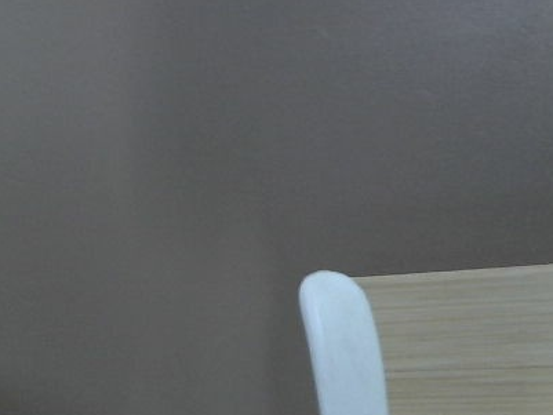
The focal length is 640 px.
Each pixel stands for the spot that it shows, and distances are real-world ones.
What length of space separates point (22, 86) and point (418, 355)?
25.3 centimetres

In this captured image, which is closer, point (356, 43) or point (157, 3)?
point (356, 43)

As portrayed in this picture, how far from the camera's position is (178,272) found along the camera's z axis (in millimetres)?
324

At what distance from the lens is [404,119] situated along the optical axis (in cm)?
30.1

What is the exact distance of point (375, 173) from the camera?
30.2 cm

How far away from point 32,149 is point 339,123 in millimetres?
169

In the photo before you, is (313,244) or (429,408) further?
(313,244)

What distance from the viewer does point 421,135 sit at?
29.8 centimetres

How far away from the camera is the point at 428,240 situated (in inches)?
11.55

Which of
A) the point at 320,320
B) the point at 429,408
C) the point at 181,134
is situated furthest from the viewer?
the point at 181,134

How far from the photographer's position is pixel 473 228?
0.947 feet

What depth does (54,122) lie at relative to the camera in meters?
0.35

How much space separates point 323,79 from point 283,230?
0.254 feet

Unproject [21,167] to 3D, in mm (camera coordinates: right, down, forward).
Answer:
(-138, -22, 352)

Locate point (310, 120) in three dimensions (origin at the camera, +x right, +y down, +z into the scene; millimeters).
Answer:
(17, -43, 313)

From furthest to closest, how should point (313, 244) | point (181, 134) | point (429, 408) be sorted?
point (181, 134)
point (313, 244)
point (429, 408)

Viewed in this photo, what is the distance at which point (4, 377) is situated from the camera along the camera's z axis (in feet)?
1.13

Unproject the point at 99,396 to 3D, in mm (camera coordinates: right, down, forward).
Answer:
(-89, 95, 329)

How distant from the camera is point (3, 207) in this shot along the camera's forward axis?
0.35m

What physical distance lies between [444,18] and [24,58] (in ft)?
0.75

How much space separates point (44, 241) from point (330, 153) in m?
0.16

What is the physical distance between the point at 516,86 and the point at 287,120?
0.11m

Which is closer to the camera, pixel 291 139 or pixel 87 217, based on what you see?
pixel 291 139
